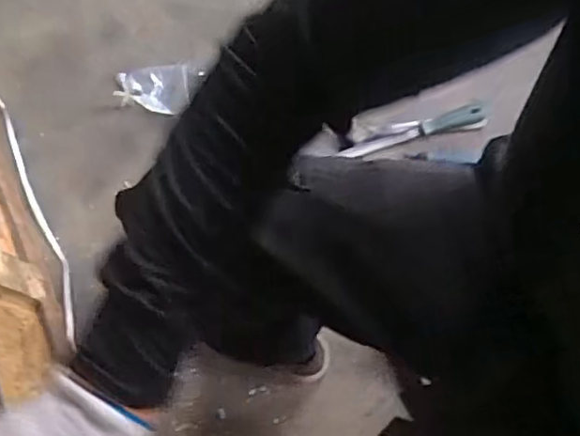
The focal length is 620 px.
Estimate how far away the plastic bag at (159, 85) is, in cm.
105.7
